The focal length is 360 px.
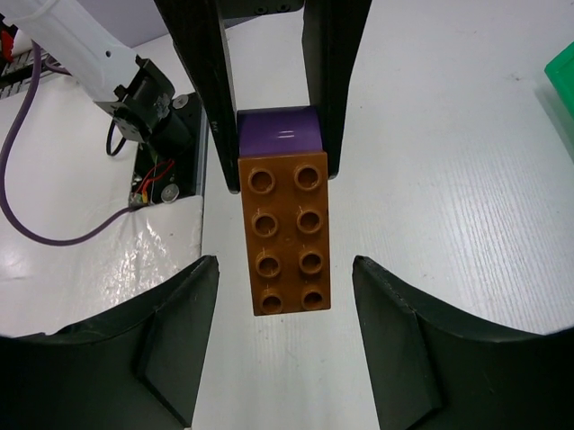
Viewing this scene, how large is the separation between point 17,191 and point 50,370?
769mm

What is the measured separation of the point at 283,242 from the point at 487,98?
398 millimetres

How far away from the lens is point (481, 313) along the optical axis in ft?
1.07

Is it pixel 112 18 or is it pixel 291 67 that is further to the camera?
pixel 112 18

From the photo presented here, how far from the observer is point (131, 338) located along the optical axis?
0.230 feet

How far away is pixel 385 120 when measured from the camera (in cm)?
45.0

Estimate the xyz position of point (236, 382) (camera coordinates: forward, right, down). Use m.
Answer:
(0.374, -0.054, 0.178)

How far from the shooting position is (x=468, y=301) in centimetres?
33.5

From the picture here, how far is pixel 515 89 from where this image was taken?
40.8cm

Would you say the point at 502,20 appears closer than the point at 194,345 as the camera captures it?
No

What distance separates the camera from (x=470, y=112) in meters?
0.41

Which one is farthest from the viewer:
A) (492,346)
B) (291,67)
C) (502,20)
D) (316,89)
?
(291,67)

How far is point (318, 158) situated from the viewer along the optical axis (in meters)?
0.12

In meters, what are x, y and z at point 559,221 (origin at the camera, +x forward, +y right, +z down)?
(0.338, 0.261, 0.006)

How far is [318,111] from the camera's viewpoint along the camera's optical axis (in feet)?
0.45

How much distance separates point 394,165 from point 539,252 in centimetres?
16.9

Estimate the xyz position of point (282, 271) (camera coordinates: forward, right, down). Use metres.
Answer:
(0.135, -0.002, 0.021)

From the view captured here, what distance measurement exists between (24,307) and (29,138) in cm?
37.6

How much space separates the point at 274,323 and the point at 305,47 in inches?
11.90

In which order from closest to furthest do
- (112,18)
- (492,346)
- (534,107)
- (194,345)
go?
(492,346) → (194,345) → (534,107) → (112,18)

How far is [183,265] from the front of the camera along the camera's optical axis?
459 mm

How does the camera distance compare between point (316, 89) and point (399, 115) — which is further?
point (399, 115)

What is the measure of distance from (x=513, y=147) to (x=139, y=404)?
1.407ft
